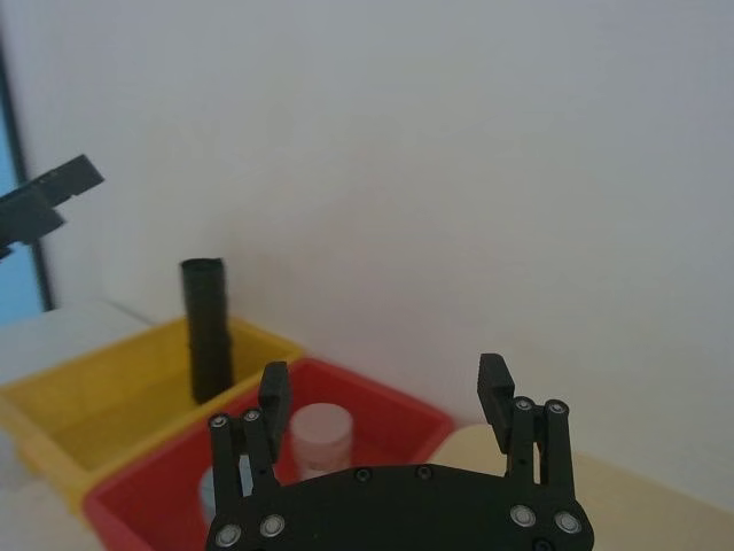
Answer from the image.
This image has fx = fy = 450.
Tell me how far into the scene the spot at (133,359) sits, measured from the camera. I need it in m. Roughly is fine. 0.51 meters, roughly.
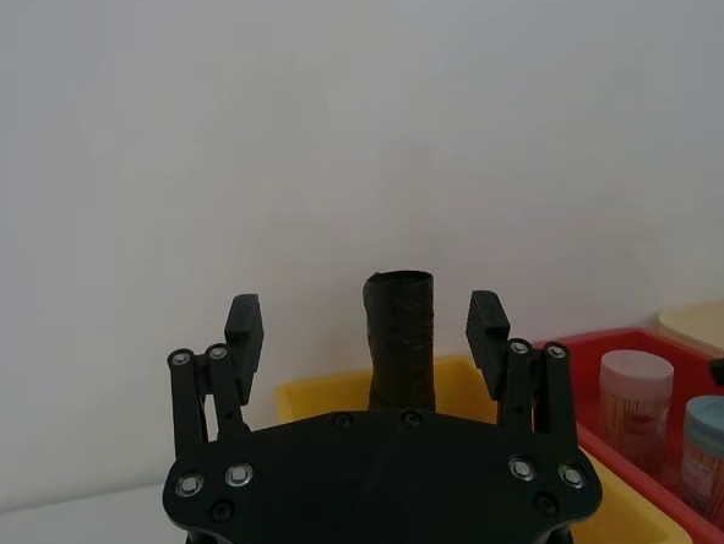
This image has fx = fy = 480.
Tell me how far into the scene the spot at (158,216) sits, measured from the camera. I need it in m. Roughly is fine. 0.35 meters, roughly.
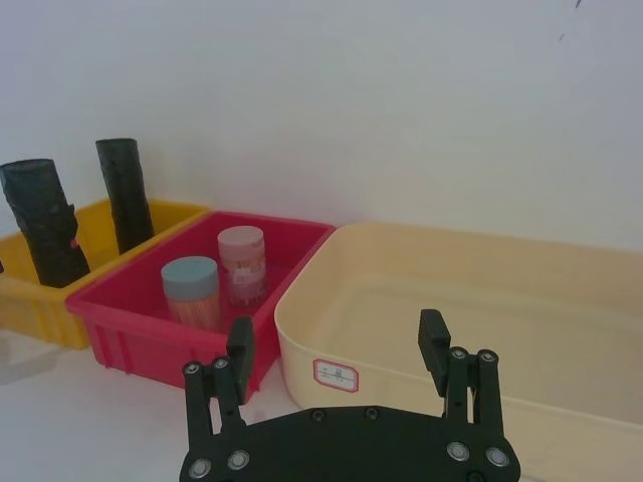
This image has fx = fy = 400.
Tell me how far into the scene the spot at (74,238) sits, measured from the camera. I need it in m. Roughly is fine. 0.42 meters, roughly.
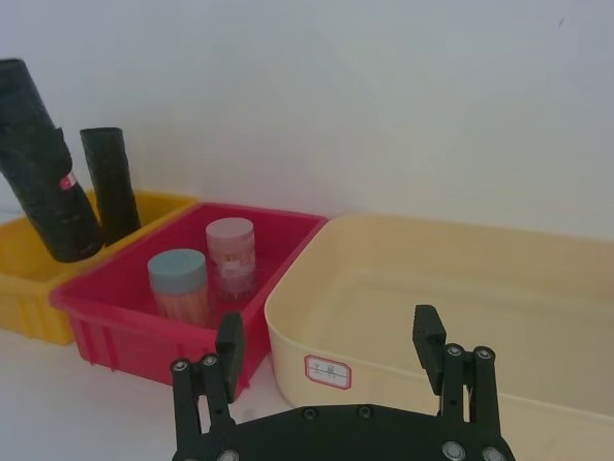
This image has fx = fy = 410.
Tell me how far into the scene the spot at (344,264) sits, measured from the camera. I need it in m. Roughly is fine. 0.47 meters, roughly.
